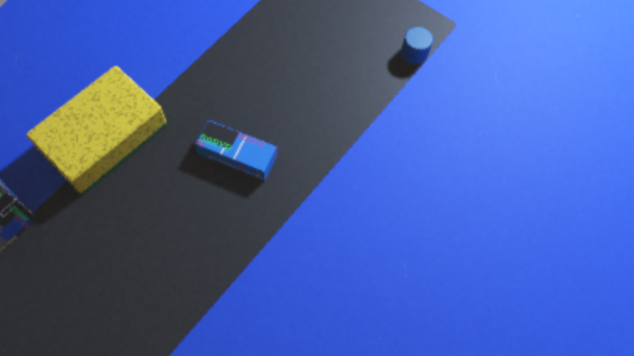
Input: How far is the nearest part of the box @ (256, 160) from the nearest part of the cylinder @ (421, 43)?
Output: 18.5 cm
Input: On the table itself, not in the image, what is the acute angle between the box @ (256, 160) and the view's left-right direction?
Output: 23°
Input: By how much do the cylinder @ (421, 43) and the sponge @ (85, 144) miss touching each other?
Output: 27.0 cm
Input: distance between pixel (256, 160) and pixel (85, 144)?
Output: 16.7 cm
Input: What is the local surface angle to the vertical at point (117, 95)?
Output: 90°
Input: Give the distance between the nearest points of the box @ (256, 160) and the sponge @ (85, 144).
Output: 4.5 cm
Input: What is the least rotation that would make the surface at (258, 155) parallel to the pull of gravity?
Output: 89°
